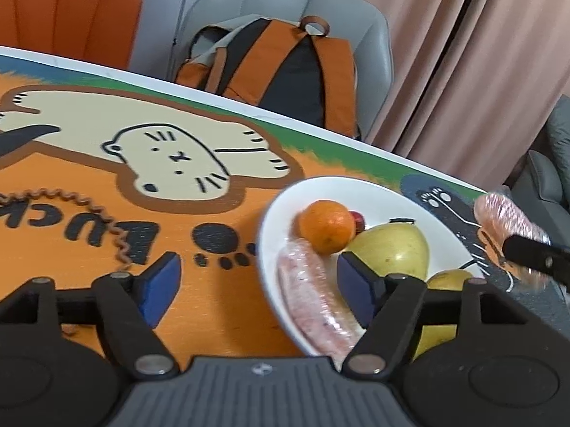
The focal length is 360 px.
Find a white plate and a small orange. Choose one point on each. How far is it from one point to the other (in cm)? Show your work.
White plate: at (376, 202), depth ≈ 31.7 cm
Small orange: at (327, 224), depth ≈ 26.2 cm
Gap in the image plane ≈ 5.7 cm
Depth gap = 31.7 - 26.2 = 5.5 cm
Straight-line distance = sqrt(gap in the image plane^2 + depth gap^2) = sqrt(5.7^2 + 5.5^2) = 7.9 cm
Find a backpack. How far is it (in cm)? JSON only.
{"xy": [268, 64], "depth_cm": 66.6}
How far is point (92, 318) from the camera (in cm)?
8.7
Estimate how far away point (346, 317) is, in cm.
20.8
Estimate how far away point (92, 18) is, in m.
0.806
